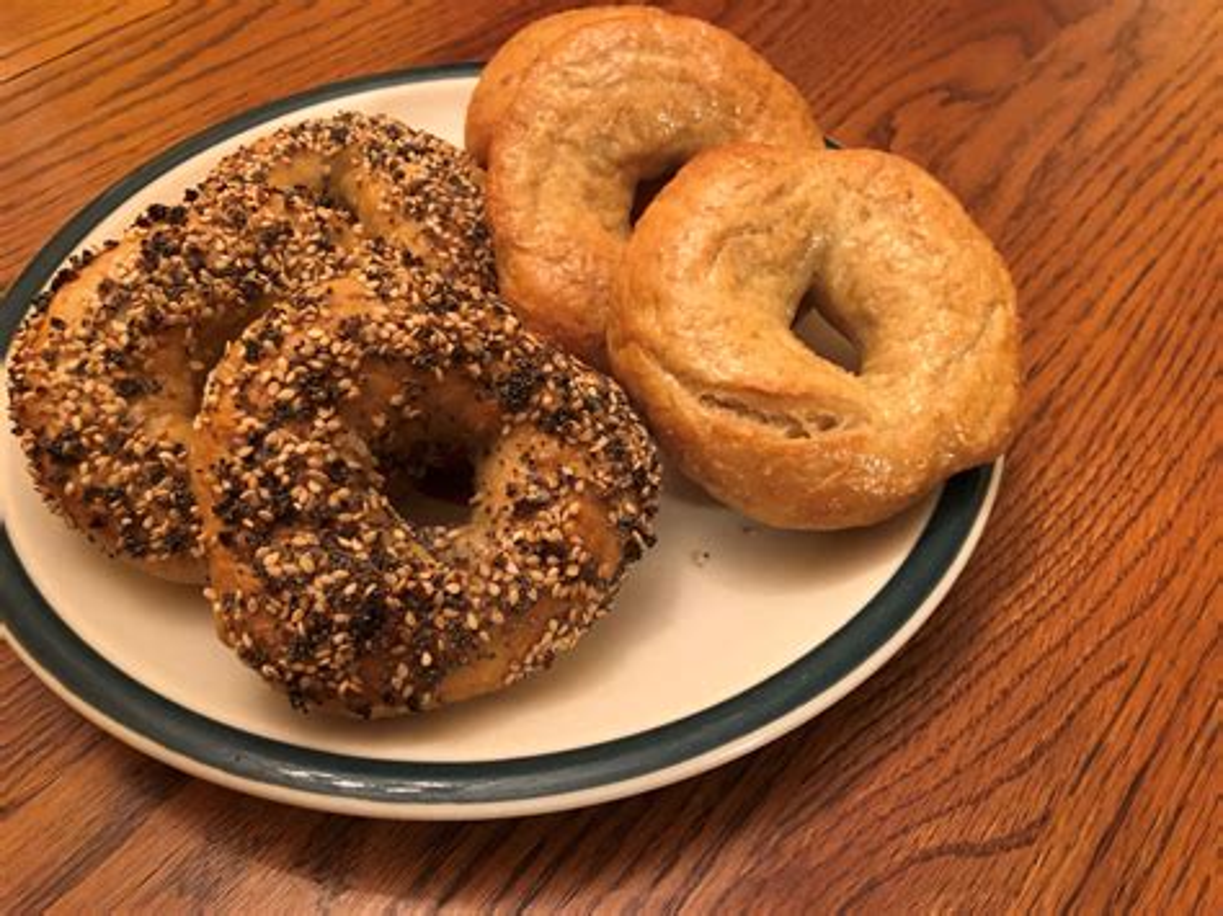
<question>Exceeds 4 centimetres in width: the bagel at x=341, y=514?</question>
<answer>Yes.</answer>
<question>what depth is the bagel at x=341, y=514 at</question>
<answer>43.0 centimetres.</answer>
